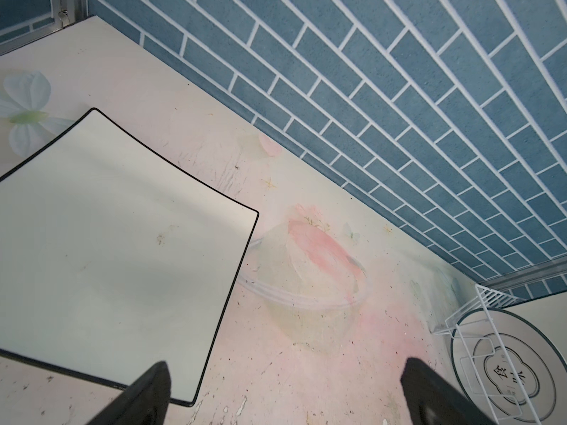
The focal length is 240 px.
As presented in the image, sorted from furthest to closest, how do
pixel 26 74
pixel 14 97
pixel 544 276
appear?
1. pixel 544 276
2. pixel 26 74
3. pixel 14 97

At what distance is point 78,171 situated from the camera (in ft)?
0.846

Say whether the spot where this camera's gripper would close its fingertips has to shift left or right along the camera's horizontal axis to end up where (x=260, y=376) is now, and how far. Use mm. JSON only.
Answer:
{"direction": "left", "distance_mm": 25}

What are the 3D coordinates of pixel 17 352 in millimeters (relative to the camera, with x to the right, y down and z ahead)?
(-193, 94, 167)

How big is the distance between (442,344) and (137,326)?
547mm

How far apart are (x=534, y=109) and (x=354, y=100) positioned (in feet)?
0.994

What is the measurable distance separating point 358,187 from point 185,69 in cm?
42.4

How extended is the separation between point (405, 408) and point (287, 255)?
277mm

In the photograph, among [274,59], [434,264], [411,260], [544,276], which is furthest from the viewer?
[544,276]

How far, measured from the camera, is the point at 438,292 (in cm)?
56.0

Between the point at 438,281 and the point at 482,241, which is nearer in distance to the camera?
the point at 438,281

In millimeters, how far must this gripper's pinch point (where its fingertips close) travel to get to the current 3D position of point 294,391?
216

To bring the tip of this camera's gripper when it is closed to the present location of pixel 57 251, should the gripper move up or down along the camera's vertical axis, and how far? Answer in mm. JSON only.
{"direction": "up", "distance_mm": 26}

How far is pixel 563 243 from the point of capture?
2.016 ft

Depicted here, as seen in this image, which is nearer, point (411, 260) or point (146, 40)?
point (146, 40)

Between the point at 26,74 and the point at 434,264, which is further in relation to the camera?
the point at 434,264

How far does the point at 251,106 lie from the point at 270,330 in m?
0.388

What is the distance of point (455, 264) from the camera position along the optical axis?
73.3cm

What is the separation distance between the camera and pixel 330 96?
1.478 feet

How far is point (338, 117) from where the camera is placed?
0.475m

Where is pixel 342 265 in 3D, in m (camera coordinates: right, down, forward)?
(0.105, 0.090, 0.414)

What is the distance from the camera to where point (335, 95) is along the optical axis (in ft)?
1.469

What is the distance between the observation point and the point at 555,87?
394 mm

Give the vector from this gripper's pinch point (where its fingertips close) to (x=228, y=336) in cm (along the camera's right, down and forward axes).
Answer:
(-6.0, 6.9, 16.2)

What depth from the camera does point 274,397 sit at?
24.4cm

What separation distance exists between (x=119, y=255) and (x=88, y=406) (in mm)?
118

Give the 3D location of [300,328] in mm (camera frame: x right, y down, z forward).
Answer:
(23, 144, 305)
